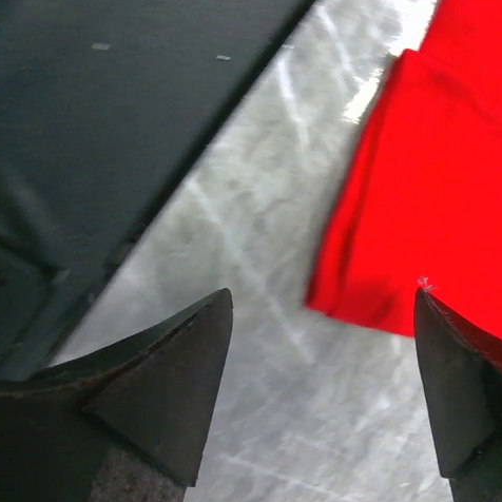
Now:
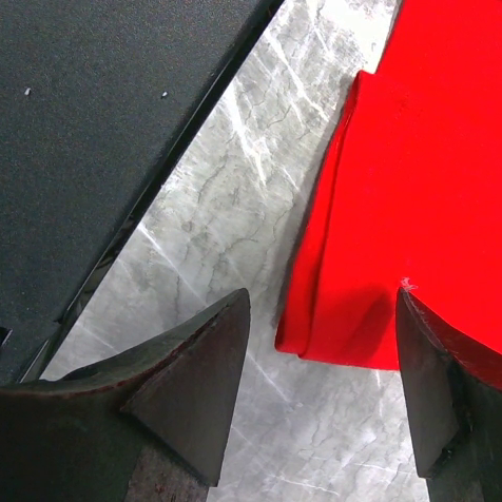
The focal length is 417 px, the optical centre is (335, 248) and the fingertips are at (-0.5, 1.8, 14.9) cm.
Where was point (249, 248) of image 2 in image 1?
[288, 209]
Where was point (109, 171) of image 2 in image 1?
[166, 125]
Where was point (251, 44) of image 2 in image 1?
[303, 16]
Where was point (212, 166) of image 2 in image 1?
[259, 128]
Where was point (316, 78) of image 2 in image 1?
[363, 53]
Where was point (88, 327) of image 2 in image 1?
[130, 275]
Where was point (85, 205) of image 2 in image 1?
[143, 156]
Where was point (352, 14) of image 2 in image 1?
out of view
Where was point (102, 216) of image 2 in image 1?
[156, 168]
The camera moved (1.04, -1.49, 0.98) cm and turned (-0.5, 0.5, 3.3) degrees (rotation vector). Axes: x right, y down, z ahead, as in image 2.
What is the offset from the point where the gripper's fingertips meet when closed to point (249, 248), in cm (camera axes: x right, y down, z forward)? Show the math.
In image 1: (288, 209)
Lens distortion: small
Corrected for the turn = (288, 209) rotated by (0.5, -0.5, -3.3) degrees = (282, 208)
Parallax in y = 208 - 248 = -40 px
Pixels from centre = 208 - 248 = -40 px
Depth = (focal length * move down - pixels from centre * move ahead) / parallax = (417 * (-1.49) - (-40) * 0.98) / (-40) = (-621.33 - (-39.2)) / (-40) = -582.13 / (-40) = 14.6 cm
Right of the camera = (x - centre x) * depth / focal length = (249 - 335) * 14.6 / 417 = -3.0 cm
Down from the camera = (y - centre y) * depth / focal length = (248 - 248) * 14.6 / 417 = 0.0 cm
Offset = (right, down, depth) - fingertips = (-3.0, 0.0, 14.6) - (-0.5, 1.8, 14.9) = (-2.5, -1.8, -0.3) cm
Would closing now pinch that exact spot? maybe
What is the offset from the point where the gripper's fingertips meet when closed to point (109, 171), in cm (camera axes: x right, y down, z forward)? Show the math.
In image 1: (166, 125)
Lens distortion: small
Corrected for the turn = (166, 125) rotated by (0.5, -0.5, -3.3) degrees = (154, 131)
Parallax in x = 154 - 109 = 45 px
Pixels from centre = 154 - 335 = -181 px
Depth = (focal length * move right - pixels from centre * move ahead) / parallax = (417 * 1.04 - (-181) * 0.98) / 45 = (433.68 - (-177.38)) / 45 = 611.06 / 45 = 13.6 cm
Right of the camera ≈ -7.5 cm
Down from the camera ≈ -2.6 cm
Offset = (right, down, depth) - fingertips = (-7.5, -2.6, 13.6) - (-0.5, 1.8, 14.9) = (-7.0, -4.4, -1.3) cm
Would closing now pinch that exact spot? no
